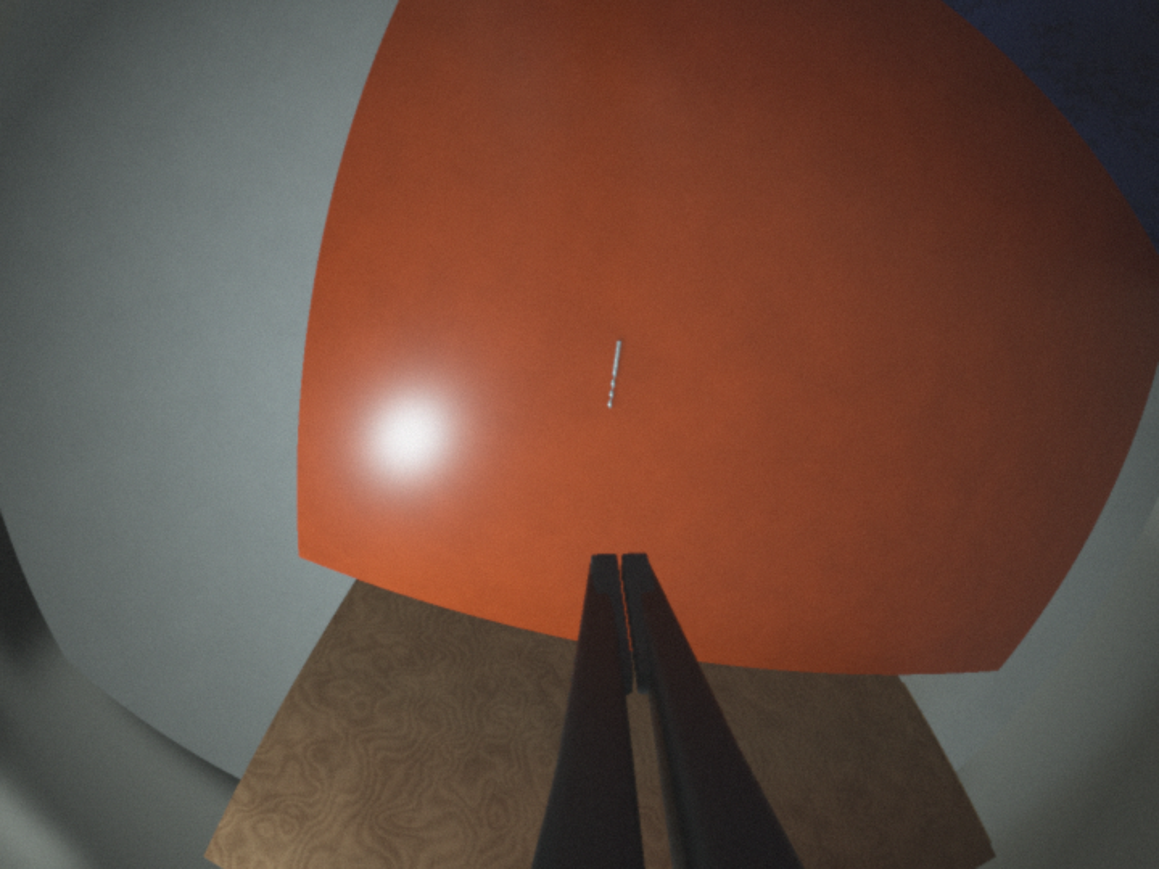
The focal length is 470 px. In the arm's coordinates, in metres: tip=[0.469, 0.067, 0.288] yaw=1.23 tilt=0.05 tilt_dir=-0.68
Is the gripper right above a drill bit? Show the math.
Drill bit: pixel (615, 369)
Going straight down, the gripper lands at: (595, 354)
Error right in the picture ~ 0.016 m
Error up in the picture ~ -0.011 m
Picture right, in the arm's axes = (cos(yaw), sin(yaw)) = (cos(1.23), sin(1.23)) = (0.334, 0.942)
Picture up, in the arm's axes = (-sin(yaw), cos(yaw)) = (-0.942, 0.334)
Move = error right * picture right + error up * picture up = 0.016 * (0.334, 0.942) + (-0.011) * (-0.942, 0.334) = (0.016, 0.011) m
Goal = tip + move = (0.469, 0.067) + (0.016, 0.011) = (0.485, 0.078) m
Distance to move = sqrt(0.016**2 + 0.011**2) = 0.019 m
Lined up (within 0.02 m)? 0.019 < 0.02, so yes
